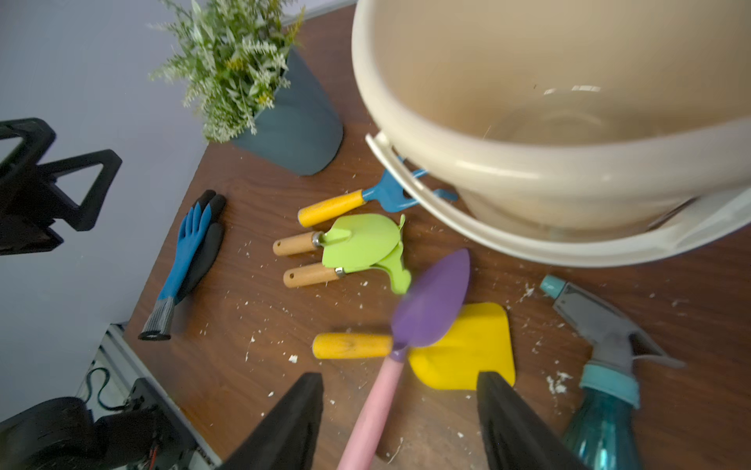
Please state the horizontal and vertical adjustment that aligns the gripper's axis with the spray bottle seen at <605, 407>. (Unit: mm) 145 right, 87 down
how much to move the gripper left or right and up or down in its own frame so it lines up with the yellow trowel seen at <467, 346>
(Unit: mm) 70 right, 100 down
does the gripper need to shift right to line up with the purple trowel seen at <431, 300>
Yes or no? Yes
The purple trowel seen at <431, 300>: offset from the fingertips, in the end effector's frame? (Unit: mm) 40 right, 76 down, 136 forward
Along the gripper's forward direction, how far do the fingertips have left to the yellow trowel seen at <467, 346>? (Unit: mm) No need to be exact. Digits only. 108
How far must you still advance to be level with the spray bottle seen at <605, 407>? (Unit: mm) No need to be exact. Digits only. 48
